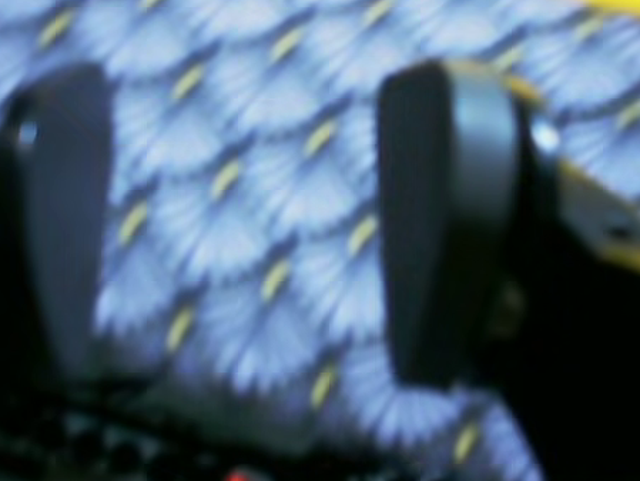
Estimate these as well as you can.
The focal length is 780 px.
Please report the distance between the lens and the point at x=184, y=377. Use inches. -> 7.7 in
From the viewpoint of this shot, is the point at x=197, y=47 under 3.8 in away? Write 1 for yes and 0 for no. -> 0
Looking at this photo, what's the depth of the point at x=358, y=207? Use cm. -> 20.7 cm
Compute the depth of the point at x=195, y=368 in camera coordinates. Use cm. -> 19.5 cm
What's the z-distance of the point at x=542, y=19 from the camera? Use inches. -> 8.7 in
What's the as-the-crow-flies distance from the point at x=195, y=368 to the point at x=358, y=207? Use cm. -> 5.9 cm
